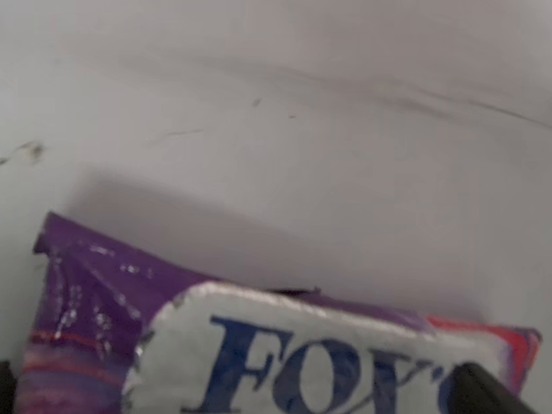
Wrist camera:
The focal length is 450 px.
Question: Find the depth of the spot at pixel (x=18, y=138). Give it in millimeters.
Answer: Approx. 89 millimeters

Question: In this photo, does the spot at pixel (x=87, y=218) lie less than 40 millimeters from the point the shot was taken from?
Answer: No

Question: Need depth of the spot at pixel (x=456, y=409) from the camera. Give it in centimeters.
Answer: Approx. 10.7 centimeters

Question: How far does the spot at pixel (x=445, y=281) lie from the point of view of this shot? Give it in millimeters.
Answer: Approx. 144 millimeters

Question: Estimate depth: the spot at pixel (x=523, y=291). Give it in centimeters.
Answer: Approx. 15.8 centimeters

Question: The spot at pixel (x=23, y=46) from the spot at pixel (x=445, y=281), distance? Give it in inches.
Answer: Approx. 5.1 inches

